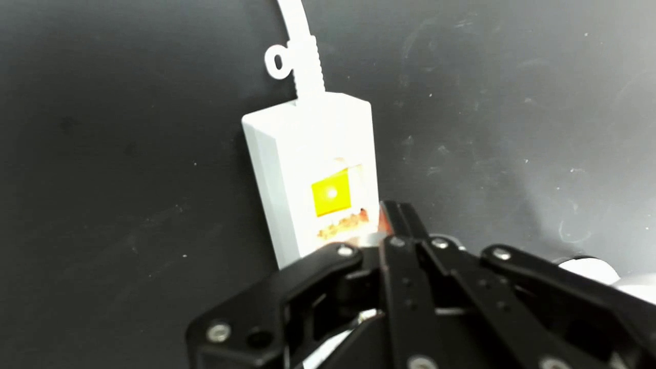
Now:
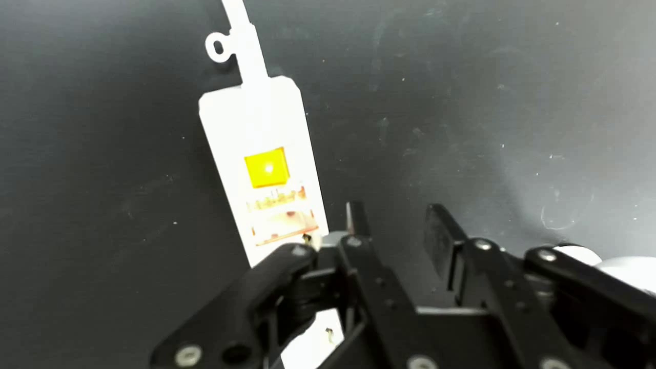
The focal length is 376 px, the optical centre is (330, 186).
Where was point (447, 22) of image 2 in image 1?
[477, 34]
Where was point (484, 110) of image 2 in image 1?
[510, 125]
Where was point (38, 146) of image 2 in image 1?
[29, 179]
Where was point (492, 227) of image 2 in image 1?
[512, 243]
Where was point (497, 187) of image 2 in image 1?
[519, 203]
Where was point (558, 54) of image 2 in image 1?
[584, 66]
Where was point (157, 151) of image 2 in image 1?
[166, 179]
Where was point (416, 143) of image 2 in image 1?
[441, 161]
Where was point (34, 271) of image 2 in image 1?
[24, 318]
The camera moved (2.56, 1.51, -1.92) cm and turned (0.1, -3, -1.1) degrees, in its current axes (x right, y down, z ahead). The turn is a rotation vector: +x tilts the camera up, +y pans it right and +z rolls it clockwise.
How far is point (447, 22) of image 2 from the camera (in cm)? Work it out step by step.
Match in image 1: (477, 34)
Lens distortion: small
With the camera's turn undone = (477, 34) rotated by (-0.1, 3, 1.1) degrees = (503, 34)
Parallax in x = 503 - 447 = 56 px
Pixels from centre = 503 - 330 = 173 px
Depth = (focal length * move right - pixels from centre * move ahead) / parallax = (376 * 2.56 - 173 * (-1.92)) / 56 = (962.56 - (-332.16)) / 56 = 1294.72 / 56 = 23.1 cm
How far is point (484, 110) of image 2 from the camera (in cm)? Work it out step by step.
Match in image 1: (510, 125)
Lens distortion: small
With the camera's turn undone = (510, 125) rotated by (-0.1, 3, 1.1) degrees = (536, 128)
Parallax in x = 536 - 484 = 52 px
Pixels from centre = 536 - 330 = 206 px
Depth = (focal length * move right - pixels from centre * move ahead) / parallax = (376 * 2.56 - 206 * (-1.92)) / 52 = (962.56 - (-395.52)) / 52 = 1358.08 / 52 = 26.1 cm
